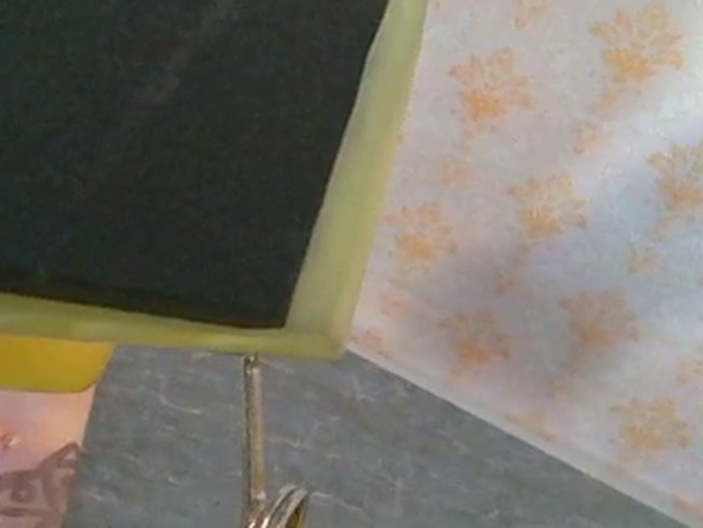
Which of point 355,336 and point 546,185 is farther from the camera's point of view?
point 355,336

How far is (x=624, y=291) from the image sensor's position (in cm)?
64.0

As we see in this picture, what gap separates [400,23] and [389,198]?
596mm

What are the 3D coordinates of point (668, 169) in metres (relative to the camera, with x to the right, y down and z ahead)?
(0.208, -0.062, 0.595)

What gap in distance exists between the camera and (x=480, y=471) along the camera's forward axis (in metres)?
0.62

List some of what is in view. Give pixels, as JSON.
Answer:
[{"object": "key", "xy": [256, 440]}]

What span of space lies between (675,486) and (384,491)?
0.841ft

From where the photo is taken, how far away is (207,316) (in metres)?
0.06

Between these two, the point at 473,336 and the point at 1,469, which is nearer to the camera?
the point at 1,469

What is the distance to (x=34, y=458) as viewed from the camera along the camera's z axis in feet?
1.29

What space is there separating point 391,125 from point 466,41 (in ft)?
1.80

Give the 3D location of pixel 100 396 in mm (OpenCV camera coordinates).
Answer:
(-165, 87, 555)

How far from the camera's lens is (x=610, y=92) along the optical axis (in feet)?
1.92

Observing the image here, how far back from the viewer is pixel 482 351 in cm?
69.4

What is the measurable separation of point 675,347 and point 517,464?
140mm

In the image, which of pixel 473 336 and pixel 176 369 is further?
pixel 473 336

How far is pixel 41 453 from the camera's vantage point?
15.63 inches

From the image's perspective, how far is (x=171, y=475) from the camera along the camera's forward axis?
0.52 metres
